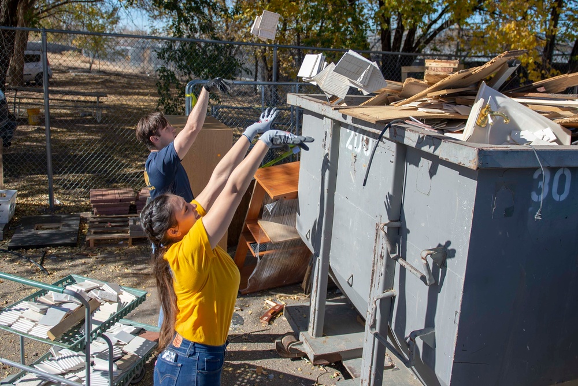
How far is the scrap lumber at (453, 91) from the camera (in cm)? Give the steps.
Endpoints: (426, 95), (475, 87)
Physical size ~ 28.2 cm
Apparent size = sqrt((475 - 426)**2 + (95 - 87)**2) = 50 px
Focal length ~ 490 px
Depth = focal length * physical size / apparent size = 490 * 28.2 / 50 = 276.4 cm
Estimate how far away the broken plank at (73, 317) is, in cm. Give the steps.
Endpoints: (48, 338), (98, 300)
Physical size ~ 35.9 cm
Apparent size = sqrt((98 - 48)**2 + (338 - 300)**2) = 63 px
Depth = focal length * physical size / apparent size = 490 * 35.9 / 63 = 279.2 cm
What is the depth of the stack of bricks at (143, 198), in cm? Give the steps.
Endpoints: (148, 188), (136, 213)
Physical size ~ 36.2 cm
Apparent size = sqrt((148 - 136)**2 + (213 - 188)**2) = 28 px
Depth = focal length * physical size / apparent size = 490 * 36.2 / 28 = 633.5 cm
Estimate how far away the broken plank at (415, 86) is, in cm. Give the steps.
Endpoints: (402, 86), (429, 86)
Physical size ~ 17.4 cm
Apparent size = 429 - 402 = 27 px
Depth = focal length * physical size / apparent size = 490 * 17.4 / 27 = 315.8 cm
